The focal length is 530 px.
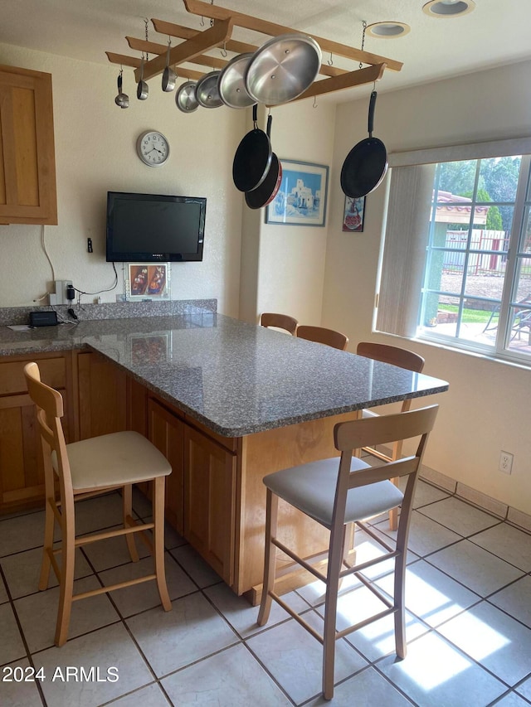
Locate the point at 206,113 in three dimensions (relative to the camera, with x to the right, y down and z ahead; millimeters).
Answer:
(-394, -1596, 3520)

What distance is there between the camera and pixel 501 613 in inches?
86.3

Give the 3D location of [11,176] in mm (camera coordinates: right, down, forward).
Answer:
(-1277, -888, 2664)

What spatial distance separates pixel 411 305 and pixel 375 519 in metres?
1.39

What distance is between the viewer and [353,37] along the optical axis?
2.53 meters

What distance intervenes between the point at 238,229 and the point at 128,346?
1.58m

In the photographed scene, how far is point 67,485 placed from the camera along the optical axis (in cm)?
181

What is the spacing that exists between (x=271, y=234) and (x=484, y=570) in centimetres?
245

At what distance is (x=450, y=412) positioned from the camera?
3.21 metres

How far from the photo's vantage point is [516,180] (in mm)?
2863

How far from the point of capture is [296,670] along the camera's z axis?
72.6 inches

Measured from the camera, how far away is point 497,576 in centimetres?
244

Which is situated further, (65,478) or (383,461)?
(383,461)

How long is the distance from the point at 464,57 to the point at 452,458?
2220 mm

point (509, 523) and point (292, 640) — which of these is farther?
point (509, 523)

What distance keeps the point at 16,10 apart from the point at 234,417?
207 cm

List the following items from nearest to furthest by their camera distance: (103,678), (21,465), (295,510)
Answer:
(103,678) < (295,510) < (21,465)

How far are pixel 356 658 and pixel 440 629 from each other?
1.31 feet

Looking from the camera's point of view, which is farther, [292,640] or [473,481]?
[473,481]

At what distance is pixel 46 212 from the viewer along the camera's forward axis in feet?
9.16

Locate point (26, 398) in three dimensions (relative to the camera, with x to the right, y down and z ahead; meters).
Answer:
(-1.18, 0.22, 2.62)

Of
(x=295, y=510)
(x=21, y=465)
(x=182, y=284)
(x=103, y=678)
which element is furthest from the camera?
(x=182, y=284)

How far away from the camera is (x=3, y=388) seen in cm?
255
